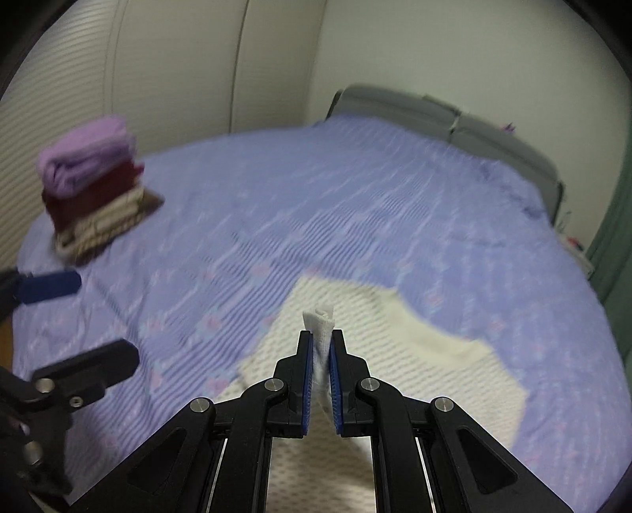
Query: Looking at this photo, would you say the cream sweater at [395, 355] is nearer to the camera than pixel [455, 218]? Reply YES or NO.
Result: YES.
Query: Quick one: pixel [134, 187] or pixel [230, 387], which is farther out from the camera?
Result: Pixel [134, 187].
Query: Can you tell how far pixel [387, 272] is from the camera? A rough figure will do.
Result: 30 cm.
Query: What is the distance between the camera and pixel [358, 393]? A rough figure will do.
Result: 7 cm.
Query: Q: distance between the cream sweater at [395, 355] and pixel [437, 97]? A rough figure will do.
Result: 197 cm.
